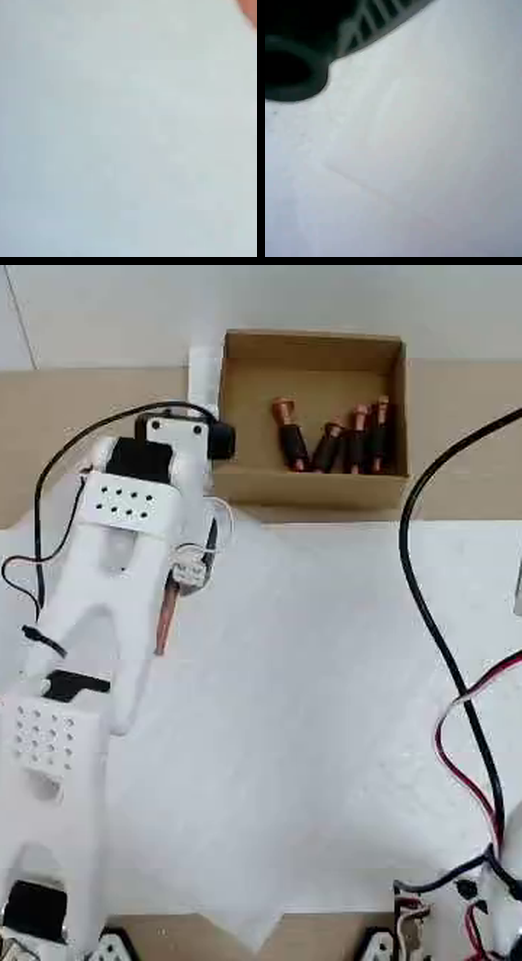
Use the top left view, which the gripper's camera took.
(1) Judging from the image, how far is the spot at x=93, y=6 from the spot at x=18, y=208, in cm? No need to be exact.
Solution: approx 7cm
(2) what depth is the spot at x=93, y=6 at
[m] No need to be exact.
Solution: Roughly 0.12m.
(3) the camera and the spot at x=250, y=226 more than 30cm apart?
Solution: no
